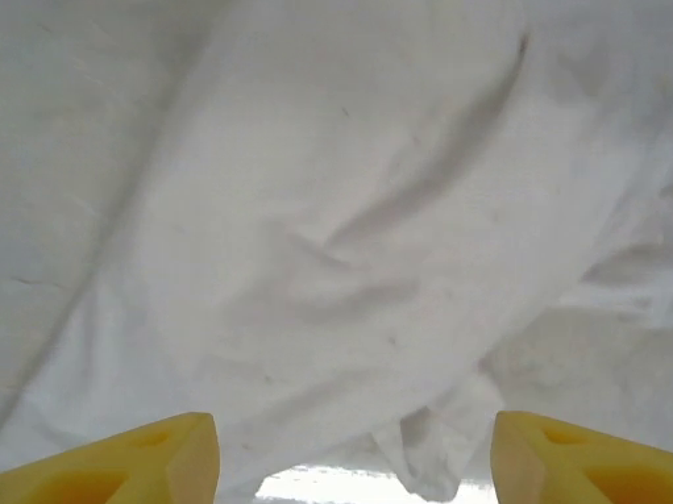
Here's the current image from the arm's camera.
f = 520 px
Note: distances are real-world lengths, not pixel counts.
distance the spot at pixel (620, 259) to the spot at pixel (643, 7)	15.1 centimeters.
the spot at pixel (332, 173) depth from viewpoint	27.1 centimeters.
3D distance between the spot at pixel (324, 461) and the spot at pixel (302, 221)	13.1 centimeters.
lens-to-spot at pixel (37, 44) distance	25.3 centimeters.
range the spot at pixel (639, 432) to the spot at pixel (37, 44)	39.7 centimeters.
which farther the spot at pixel (302, 221) or the spot at pixel (639, 432)	The spot at pixel (639, 432).
